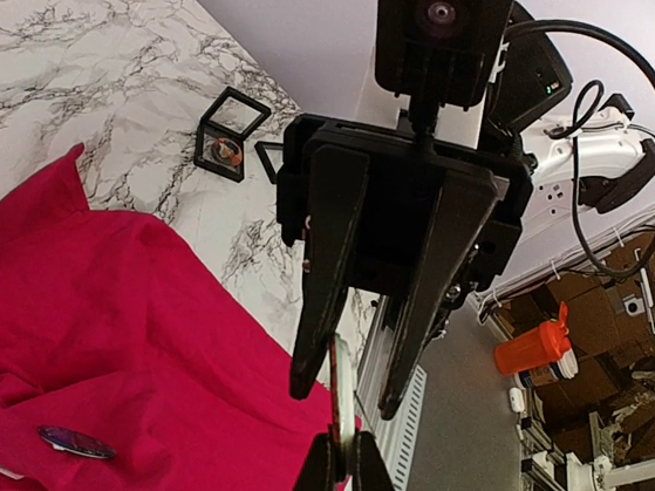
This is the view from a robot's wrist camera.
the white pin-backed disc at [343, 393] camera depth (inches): 3.5
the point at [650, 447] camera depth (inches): 86.2
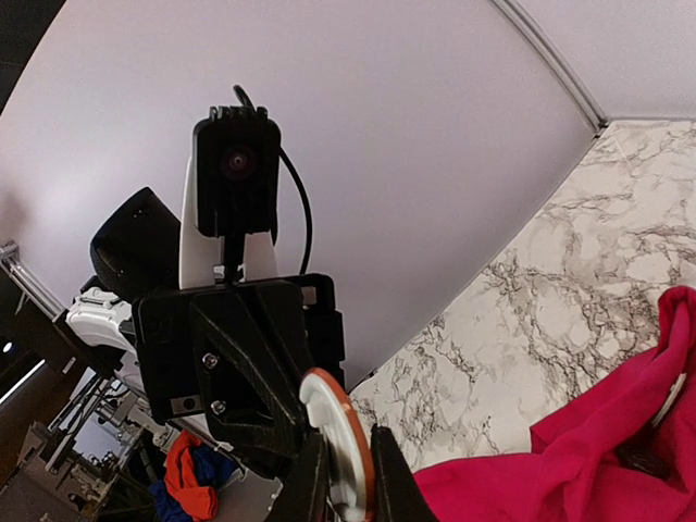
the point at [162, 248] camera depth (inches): 8.5
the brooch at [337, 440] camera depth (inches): 3.2
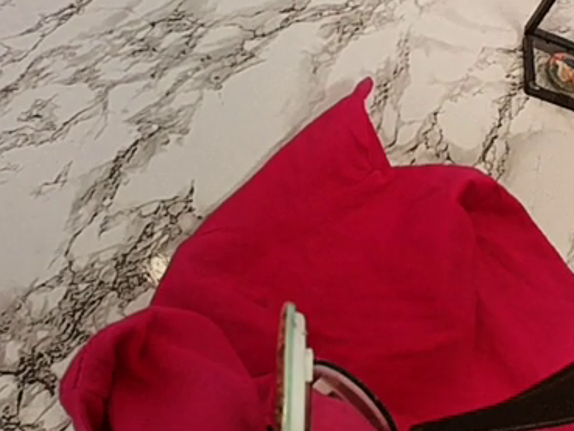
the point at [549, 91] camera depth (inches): 16.1
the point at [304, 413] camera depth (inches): 3.6
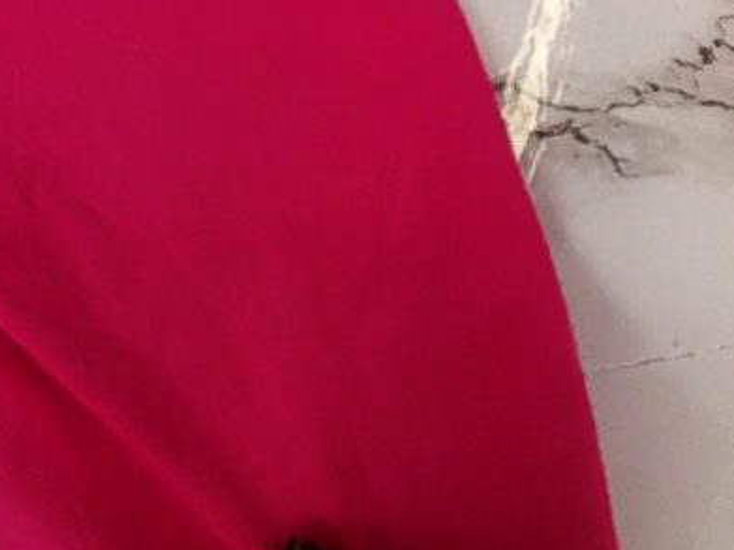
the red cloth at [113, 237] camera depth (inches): 4.0
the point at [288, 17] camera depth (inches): 3.8
